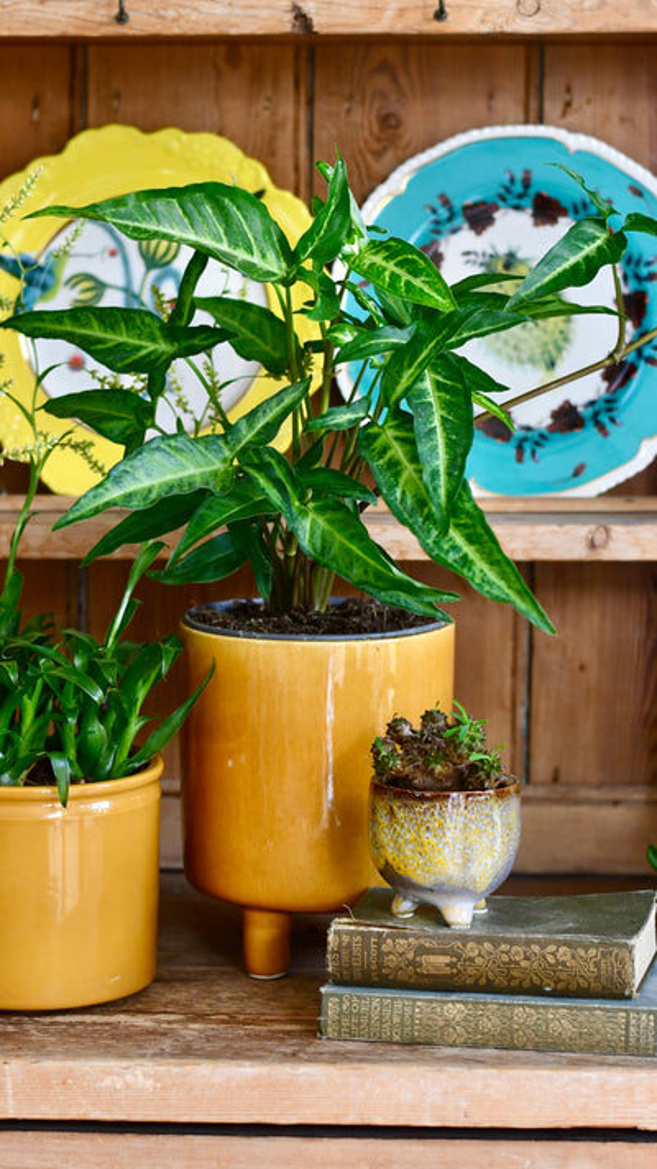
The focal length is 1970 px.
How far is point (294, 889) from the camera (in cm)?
125.9
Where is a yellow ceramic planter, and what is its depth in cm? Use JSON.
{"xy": [294, 765], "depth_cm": 125.1}
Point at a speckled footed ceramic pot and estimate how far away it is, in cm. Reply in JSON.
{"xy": [444, 844], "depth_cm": 119.7}
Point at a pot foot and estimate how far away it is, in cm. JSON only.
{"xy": [266, 943], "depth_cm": 129.5}
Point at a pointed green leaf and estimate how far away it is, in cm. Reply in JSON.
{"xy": [201, 225], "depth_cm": 118.8}
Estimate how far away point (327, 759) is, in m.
1.253
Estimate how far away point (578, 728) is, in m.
1.561
